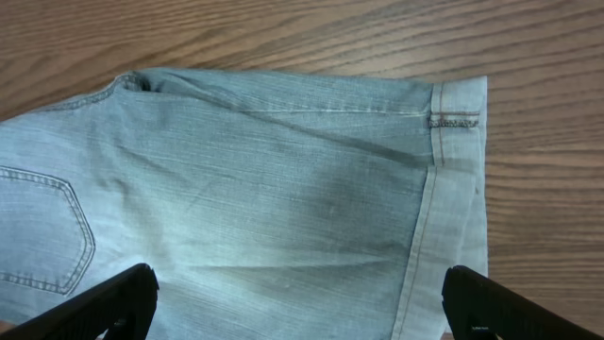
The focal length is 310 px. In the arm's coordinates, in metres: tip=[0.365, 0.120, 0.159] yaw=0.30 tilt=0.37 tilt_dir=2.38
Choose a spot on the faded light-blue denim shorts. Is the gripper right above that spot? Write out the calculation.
Faded light-blue denim shorts: at (286, 184)
Going straight down, the gripper lands at: (336, 189)
Offset right in the picture: about -0.042 m
Offset up in the picture: about 0.003 m
Picture right, in the arm's axes = (cos(yaw), sin(yaw)) = (cos(0.30), sin(0.30)) = (0.955, 0.296)
Picture up, in the arm's axes = (-sin(yaw), cos(yaw)) = (-0.296, 0.955)
Move = offset right * picture right + offset up * picture up = -0.042 * (0.955, 0.296) + 0.003 * (-0.296, 0.955) = (-0.041, -0.010) m
New position = tip + move = (0.365, 0.120) + (-0.041, -0.010) = (0.324, 0.110) m
Distance to move = sqrt((-0.041)^2 + (-0.010)^2) = 0.042 m
Lined up (within 0.02 m)? 0.042 >= 0.02, so no
